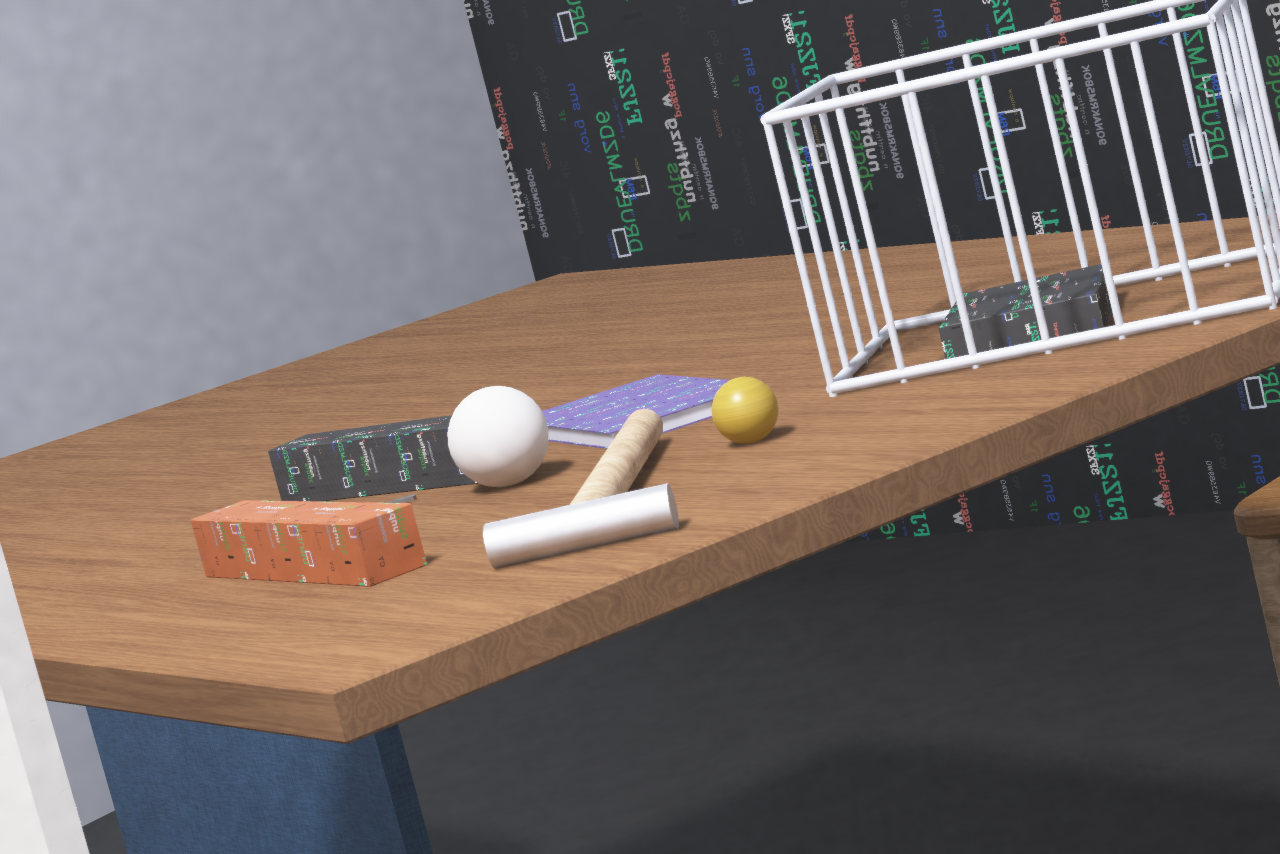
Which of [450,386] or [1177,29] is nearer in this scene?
[1177,29]

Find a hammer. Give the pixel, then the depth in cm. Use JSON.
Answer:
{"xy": [593, 505], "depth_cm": 192.4}

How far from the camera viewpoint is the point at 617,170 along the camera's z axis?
565.9 centimetres

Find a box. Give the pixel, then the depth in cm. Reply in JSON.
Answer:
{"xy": [310, 542], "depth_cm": 202.7}

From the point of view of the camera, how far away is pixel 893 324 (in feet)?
7.272

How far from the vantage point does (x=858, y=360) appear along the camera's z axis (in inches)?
91.00

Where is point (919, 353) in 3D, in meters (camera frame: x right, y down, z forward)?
(0.194, -0.051, 2.325)

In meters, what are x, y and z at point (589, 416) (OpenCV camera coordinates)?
(-0.035, -0.007, 2.337)

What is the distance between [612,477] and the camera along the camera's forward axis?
6.617ft

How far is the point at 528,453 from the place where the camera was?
7.161ft

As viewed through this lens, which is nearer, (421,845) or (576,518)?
(576,518)

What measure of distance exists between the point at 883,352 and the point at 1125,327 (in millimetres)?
241

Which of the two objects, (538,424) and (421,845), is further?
(421,845)

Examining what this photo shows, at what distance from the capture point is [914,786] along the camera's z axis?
4.094 metres

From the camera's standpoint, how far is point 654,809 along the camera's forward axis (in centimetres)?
428.1

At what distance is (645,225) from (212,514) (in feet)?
11.627

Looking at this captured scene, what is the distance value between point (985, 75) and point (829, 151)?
22.3cm

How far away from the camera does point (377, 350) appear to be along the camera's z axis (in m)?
3.122

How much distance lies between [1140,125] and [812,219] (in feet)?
9.328
